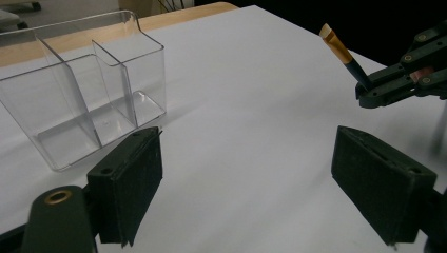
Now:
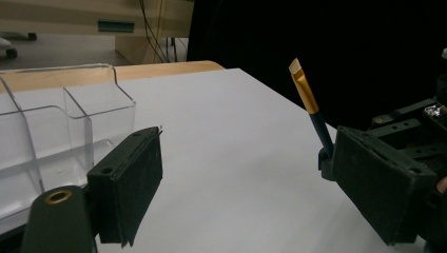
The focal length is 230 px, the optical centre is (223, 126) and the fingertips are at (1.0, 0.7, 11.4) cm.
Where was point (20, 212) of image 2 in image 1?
[83, 158]
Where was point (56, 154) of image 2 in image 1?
[102, 106]
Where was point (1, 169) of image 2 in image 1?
[56, 125]
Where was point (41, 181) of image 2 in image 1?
[95, 131]
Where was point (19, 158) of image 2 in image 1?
[68, 114]
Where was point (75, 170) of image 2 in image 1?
[117, 121]
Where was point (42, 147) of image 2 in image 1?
[88, 100]
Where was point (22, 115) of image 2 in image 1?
[66, 65]
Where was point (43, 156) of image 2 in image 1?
[93, 109]
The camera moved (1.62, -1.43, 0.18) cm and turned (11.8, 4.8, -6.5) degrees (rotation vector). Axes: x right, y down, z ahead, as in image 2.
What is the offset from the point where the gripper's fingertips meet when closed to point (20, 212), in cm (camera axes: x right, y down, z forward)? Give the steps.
In image 1: (83, 158)
Lens distortion: small
Without the rotation = (83, 158) rotated by (-11.8, -4.8, 6.5) degrees = (42, 192)
Disparity in x = 42 - 20 = 22 px
Pixels from centre = 42 - 223 = -181 px
Depth = (focal length · move right - pixels from centre · move ahead) / disparity = (230 · 1.62 - (-181) · 0.18) / 22 = (372.6 - (-32.58)) / 22 = 405.18 / 22 = 18.4 cm
Right of the camera ≈ -16.4 cm
Down from the camera ≈ 7.0 cm
Offset = (right, down, depth) - fingertips = (-16.4, 7.0, 18.4) - (1.0, 0.7, 11.4) = (-17.4, 6.3, 7.0) cm
Between the fingers? no
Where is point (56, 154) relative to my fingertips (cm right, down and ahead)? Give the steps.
In image 1: (102, 106)
Lens distortion: small, but there's too little parallax to triangulate reliably
Estimated depth ≈ 18.4 cm
Right of the camera ≈ -13.6 cm
Down from the camera ≈ 2.3 cm
Offset = (right, down, depth) - fingertips = (-13.6, 2.3, 18.4) - (1.0, 0.7, 11.4) = (-14.6, 1.6, 7.0) cm
Between the fingers? no
